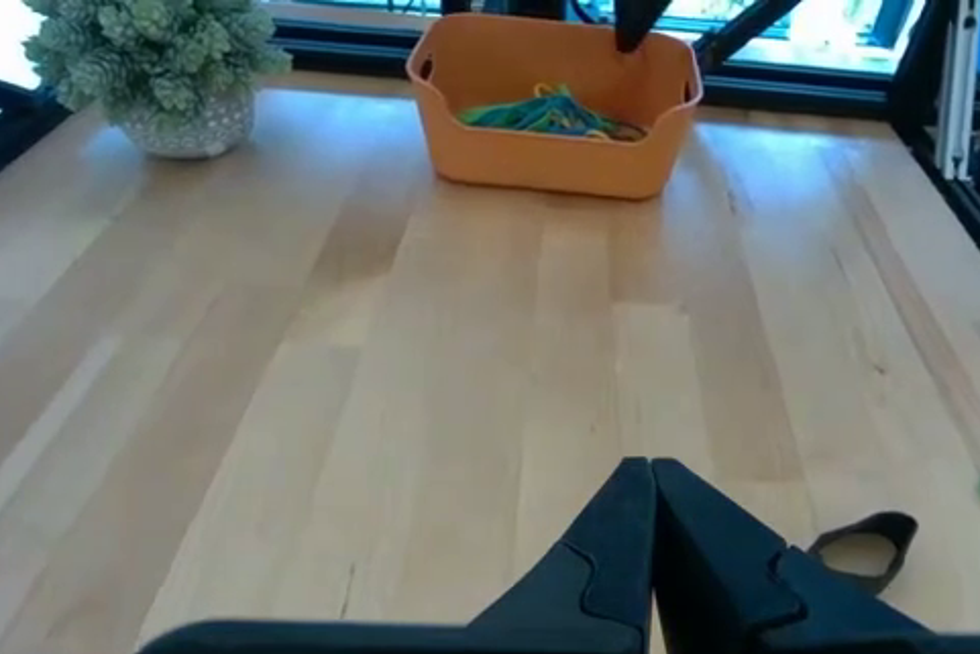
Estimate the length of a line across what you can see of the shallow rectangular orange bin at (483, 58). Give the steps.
Physical size: about 18.5 cm
Edges: (417, 92), (691, 119)
Size in pixels = sqrt((691 - 417)^2 + (119 - 92)^2) = 275 px
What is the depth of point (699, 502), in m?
0.087
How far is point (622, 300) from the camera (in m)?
0.411
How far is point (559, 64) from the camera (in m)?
0.544
